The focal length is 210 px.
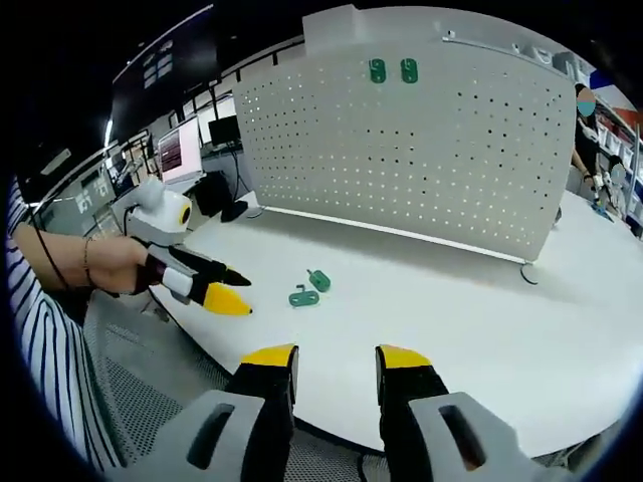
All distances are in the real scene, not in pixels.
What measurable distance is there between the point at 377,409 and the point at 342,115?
440mm

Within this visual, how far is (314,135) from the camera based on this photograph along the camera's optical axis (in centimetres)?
37.9

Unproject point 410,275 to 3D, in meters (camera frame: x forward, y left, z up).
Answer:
(0.333, -0.125, -0.047)

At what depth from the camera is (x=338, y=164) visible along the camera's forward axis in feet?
1.302

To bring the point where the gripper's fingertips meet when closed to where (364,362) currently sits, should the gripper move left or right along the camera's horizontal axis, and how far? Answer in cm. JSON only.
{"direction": "right", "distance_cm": 2.5}

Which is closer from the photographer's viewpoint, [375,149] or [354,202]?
[375,149]

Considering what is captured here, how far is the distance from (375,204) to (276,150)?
10.16 inches

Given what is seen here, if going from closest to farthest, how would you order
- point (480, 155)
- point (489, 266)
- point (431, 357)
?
1. point (431, 357)
2. point (480, 155)
3. point (489, 266)

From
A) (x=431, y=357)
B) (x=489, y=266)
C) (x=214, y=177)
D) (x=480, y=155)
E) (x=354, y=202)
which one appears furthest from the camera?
(x=214, y=177)

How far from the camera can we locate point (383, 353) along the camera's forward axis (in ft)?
0.302

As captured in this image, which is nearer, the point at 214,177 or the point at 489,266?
the point at 489,266

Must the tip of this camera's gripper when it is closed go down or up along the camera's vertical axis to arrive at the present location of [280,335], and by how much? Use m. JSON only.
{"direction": "down", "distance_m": 0.067}

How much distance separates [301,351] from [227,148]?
295.1 cm

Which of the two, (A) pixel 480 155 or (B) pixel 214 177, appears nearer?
(A) pixel 480 155

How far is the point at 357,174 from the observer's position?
0.392m

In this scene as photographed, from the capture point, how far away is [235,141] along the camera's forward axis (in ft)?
8.340

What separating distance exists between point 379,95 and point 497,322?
0.398 meters

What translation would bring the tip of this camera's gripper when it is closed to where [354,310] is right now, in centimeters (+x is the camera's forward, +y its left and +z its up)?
(16.6, -1.7, -3.6)

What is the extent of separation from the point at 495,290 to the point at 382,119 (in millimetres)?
343

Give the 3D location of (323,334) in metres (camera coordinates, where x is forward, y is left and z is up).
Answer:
(0.266, 0.015, -0.117)

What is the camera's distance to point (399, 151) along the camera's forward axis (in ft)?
1.064

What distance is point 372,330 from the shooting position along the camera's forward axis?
0.263 meters

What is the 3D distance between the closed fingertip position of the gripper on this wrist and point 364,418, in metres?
0.137

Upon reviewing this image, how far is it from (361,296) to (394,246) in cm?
13.6

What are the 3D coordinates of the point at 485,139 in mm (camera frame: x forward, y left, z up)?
(235, -234, 167)

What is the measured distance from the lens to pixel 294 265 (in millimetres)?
385

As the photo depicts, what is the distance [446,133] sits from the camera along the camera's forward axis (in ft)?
0.870
